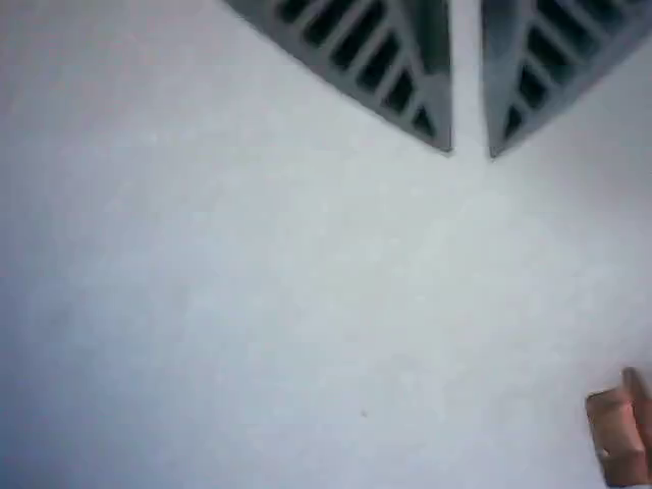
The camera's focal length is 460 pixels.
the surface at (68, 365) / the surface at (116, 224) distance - 0.05 m
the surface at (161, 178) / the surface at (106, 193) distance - 0.02 m
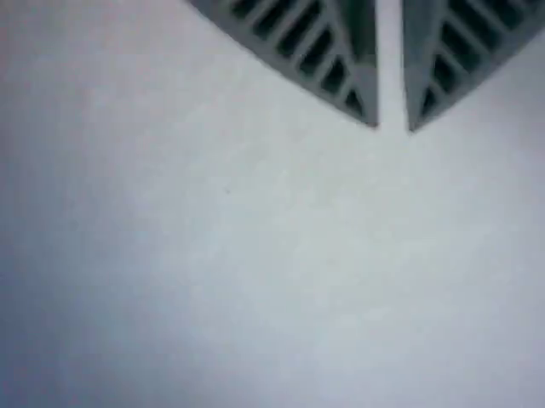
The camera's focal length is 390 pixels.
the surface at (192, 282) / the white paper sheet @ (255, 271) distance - 0.03 m
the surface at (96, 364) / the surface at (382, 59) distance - 0.23 m
